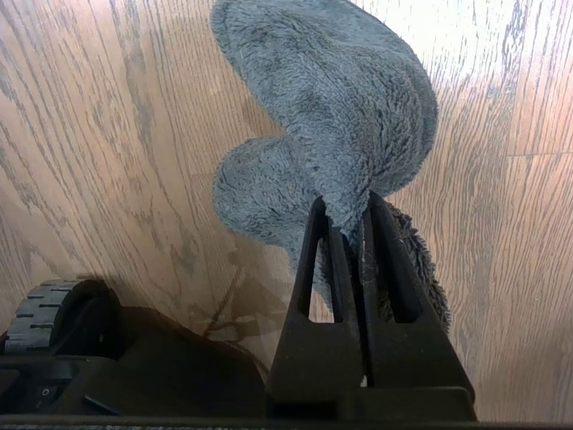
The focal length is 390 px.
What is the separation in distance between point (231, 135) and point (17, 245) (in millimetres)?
333

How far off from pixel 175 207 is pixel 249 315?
186mm

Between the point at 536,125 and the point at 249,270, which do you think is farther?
the point at 249,270

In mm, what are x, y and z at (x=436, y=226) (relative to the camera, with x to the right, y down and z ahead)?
(193, 16, 483)

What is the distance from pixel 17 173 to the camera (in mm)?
492

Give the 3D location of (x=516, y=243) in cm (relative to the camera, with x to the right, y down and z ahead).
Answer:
(30.7, 3.8, 48.7)

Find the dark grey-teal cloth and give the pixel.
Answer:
(339, 101)

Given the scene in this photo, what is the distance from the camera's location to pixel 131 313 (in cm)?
55.7

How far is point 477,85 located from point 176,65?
329 mm

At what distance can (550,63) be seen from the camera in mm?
393

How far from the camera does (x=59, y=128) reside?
0.46 m

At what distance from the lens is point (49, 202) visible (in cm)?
50.4

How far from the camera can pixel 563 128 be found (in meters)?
0.42

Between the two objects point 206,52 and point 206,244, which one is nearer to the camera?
point 206,52

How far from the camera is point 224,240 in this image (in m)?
0.51

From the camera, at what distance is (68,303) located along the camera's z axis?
473 mm

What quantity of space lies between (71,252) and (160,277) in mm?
119
